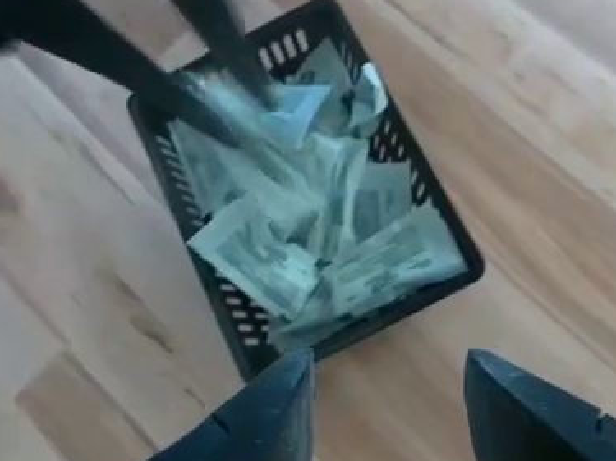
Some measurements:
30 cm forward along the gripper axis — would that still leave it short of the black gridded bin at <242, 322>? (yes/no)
no
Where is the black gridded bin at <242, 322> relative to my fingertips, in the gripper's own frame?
left: 5.8 cm, down: 4.9 cm, forward: 12.3 cm
